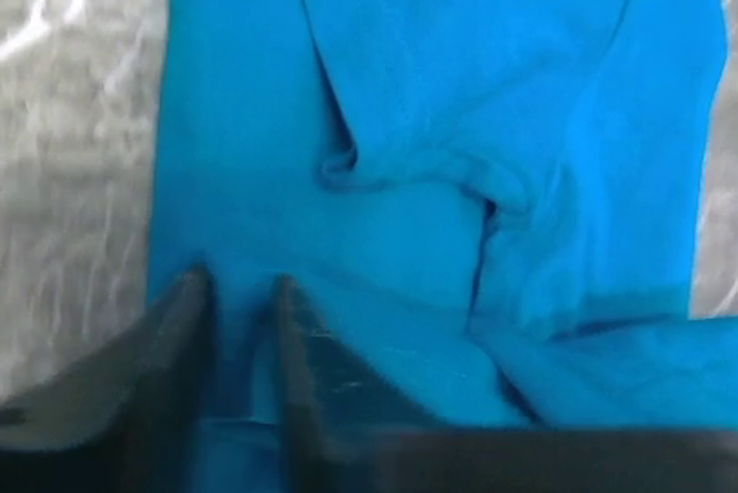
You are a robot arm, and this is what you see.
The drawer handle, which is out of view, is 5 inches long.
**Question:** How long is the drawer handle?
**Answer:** 5 inches

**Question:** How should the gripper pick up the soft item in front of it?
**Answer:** Pinch a fold or edge gently

**Question:** Determine the left-right offset of the shirt @ (451, 35) from the fingertips. Measure in millimeters.
**Answer:** Right by 54 millimeters.

**Question:** How far to go forward till I'm level with the shirt @ (451, 35)? Measure in millimeters.
**Answer:** Around 74 millimeters.

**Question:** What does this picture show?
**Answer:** A piece of bright blue fabric, folded and creased, lies on a shiny grey surface with dark gripper fingers in front of it.

